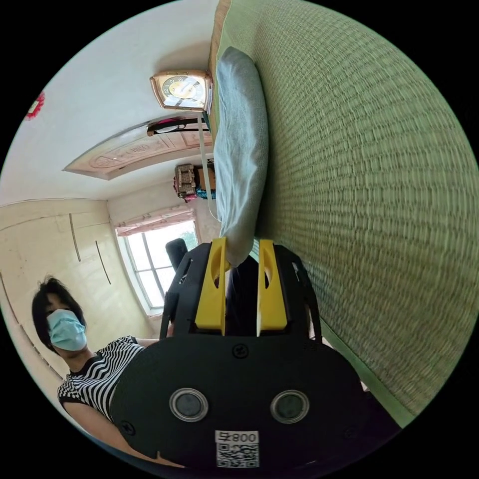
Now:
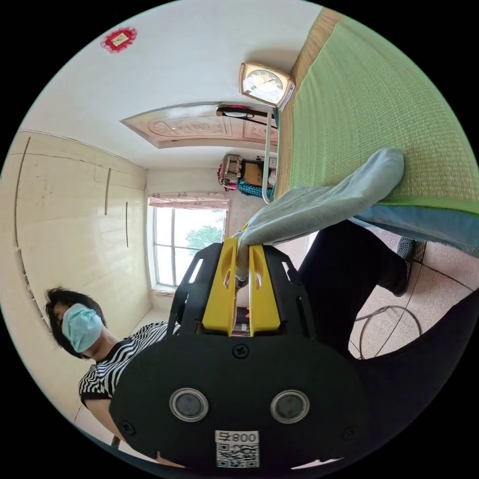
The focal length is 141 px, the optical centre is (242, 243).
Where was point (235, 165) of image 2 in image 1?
[188, 175]
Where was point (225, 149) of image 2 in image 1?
[173, 162]
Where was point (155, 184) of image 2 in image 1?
[118, 213]
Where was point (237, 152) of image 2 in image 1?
[186, 161]
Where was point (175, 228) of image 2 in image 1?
[150, 250]
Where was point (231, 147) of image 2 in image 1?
[178, 159]
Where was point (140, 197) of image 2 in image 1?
[107, 231]
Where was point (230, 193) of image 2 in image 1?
[192, 203]
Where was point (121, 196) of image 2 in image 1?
[89, 236]
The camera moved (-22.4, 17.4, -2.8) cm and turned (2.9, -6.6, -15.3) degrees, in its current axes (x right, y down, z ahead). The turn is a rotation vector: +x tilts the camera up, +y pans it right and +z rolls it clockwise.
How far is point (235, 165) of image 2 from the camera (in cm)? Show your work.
Match in image 1: (188, 175)
Lens distortion: too large to triangulate
Depth by eye ≈ 228.1 cm
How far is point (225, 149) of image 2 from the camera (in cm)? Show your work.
Match in image 1: (173, 162)
Lens distortion: too large to triangulate
Depth by eye ≈ 209.7 cm
